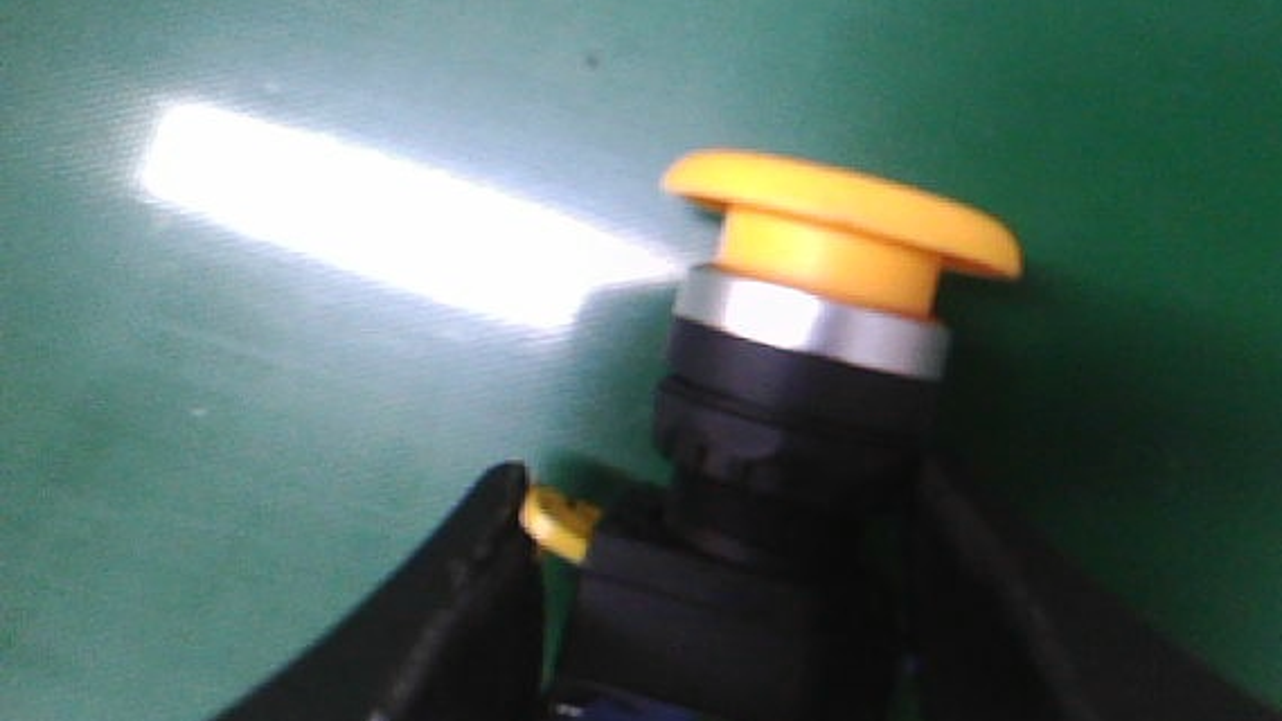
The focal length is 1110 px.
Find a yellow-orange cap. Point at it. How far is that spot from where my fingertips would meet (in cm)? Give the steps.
Where the fingertips would meet: at (742, 546), depth ≈ 11.7 cm
Yellow-orange cap: at (834, 233), depth ≈ 11.1 cm
Forward = object depth − fingertip depth = 11.1 − 11.7 = -0.6 cm
Right of the fingertips ≈ 0.9 cm
Down from the fingertips ≈ -3.3 cm
Distance = √(forward² + right² + down²) = √((-0.6)² + 0.9² + (-3.3)²) = 3.5 cm
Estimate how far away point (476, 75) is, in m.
0.14
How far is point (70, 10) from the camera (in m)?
0.15
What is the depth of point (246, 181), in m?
0.14
